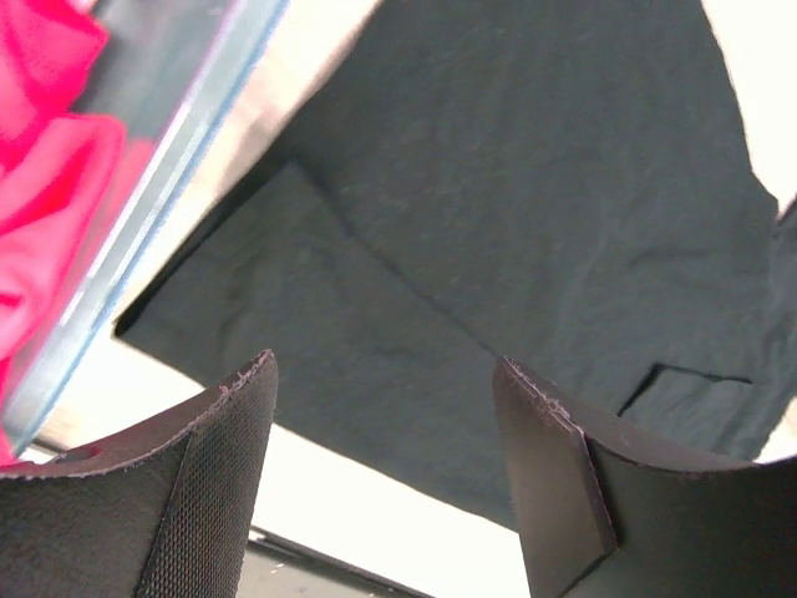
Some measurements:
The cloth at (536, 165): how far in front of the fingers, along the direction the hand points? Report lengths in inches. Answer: Close to 7.1 inches.
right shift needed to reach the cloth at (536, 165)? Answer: Yes.
